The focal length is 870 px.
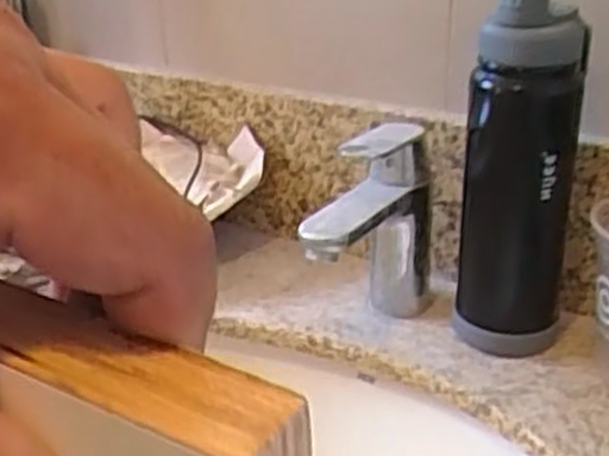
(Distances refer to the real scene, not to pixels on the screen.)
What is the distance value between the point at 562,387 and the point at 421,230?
156mm

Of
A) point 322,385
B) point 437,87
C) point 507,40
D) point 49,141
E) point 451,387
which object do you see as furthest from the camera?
point 437,87

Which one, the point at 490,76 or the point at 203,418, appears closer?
the point at 203,418

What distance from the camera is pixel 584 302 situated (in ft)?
2.348

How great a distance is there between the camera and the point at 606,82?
647 mm

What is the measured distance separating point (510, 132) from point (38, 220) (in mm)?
532

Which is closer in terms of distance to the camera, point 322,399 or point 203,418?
point 203,418

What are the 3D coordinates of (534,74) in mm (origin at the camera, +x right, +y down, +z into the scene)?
(154, -103, 587)

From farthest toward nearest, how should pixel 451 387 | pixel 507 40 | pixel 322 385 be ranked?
1. pixel 322 385
2. pixel 451 387
3. pixel 507 40

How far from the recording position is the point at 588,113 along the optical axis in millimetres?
655

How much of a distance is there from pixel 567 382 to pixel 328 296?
0.217 meters

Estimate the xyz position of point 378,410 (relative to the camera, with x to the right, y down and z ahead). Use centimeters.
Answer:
(6.0, 14.7, 70.5)

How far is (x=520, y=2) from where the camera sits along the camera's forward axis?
1.926 feet

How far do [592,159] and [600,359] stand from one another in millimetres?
150

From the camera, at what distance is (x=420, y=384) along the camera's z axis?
0.656 metres

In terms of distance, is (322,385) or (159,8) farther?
(159,8)

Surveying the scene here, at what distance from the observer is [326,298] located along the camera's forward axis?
0.761 meters

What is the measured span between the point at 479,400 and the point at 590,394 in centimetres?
7.8

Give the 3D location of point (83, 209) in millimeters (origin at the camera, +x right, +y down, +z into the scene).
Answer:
(-35, -3, 136)

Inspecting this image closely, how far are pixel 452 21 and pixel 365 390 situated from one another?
13.17 inches

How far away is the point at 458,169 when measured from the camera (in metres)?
0.727

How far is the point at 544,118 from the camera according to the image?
0.604 metres

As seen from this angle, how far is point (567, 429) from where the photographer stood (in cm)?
59.1
